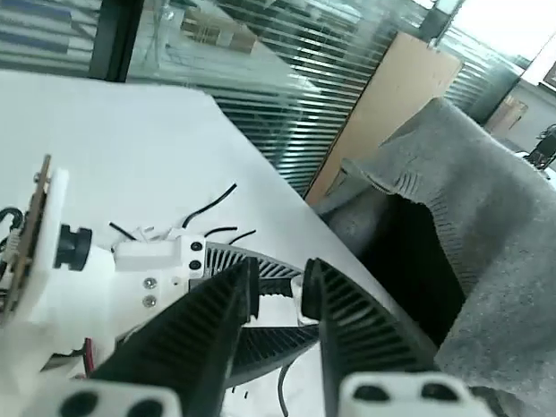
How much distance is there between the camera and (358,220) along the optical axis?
1.965 ft

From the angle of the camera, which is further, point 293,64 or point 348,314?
point 293,64

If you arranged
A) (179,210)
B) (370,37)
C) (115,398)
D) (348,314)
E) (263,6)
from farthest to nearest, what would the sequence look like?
(370,37), (263,6), (179,210), (348,314), (115,398)

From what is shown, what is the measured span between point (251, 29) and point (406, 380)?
42.03 inches

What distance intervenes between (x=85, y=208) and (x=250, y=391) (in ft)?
0.919

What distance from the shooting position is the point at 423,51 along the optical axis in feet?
4.368

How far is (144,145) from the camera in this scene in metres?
0.618

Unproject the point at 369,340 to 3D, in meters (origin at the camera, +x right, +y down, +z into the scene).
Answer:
(0.021, 0.030, 0.095)

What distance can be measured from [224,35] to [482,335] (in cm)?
87.5

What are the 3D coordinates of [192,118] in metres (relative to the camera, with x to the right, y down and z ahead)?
(-0.157, -0.165, 0.740)

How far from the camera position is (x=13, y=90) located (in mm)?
587

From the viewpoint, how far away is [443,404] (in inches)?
2.86

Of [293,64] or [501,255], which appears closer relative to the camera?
[501,255]

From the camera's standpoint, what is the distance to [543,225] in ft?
1.243

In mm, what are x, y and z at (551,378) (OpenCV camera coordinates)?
(219, 135, 329)

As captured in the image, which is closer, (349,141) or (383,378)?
(383,378)

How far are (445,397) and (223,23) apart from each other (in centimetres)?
102.4

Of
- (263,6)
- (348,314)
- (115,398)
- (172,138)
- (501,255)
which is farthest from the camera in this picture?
(263,6)

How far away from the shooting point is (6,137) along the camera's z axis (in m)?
0.508

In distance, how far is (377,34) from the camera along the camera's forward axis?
1312 mm

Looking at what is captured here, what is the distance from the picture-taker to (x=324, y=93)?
4.444 ft

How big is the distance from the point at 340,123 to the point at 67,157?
114.5 centimetres

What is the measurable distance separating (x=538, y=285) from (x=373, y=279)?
0.764 ft
